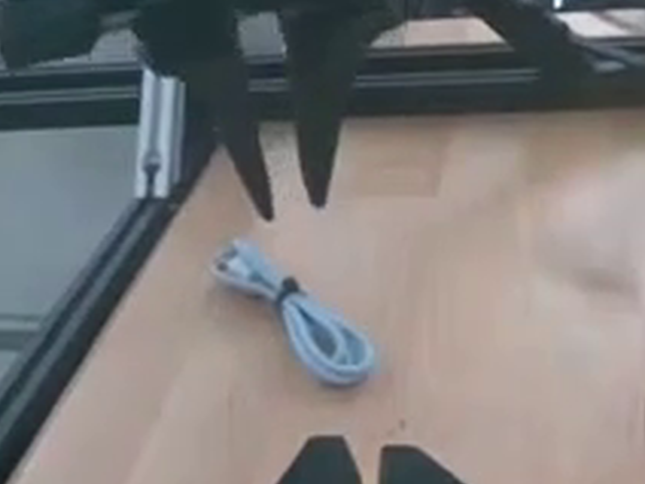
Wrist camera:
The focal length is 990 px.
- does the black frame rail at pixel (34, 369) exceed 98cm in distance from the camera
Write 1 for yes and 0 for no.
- 0
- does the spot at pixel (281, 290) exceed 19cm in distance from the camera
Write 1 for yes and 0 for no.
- 1
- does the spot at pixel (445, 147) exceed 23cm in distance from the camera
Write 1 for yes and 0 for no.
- 1
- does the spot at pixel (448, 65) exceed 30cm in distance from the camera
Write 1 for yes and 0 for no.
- 1
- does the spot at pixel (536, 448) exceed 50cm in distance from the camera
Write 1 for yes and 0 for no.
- 0
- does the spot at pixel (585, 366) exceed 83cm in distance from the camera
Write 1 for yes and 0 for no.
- 0
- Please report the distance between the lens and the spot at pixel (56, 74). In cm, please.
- 70.1cm
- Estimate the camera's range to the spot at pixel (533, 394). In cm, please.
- 36.9cm
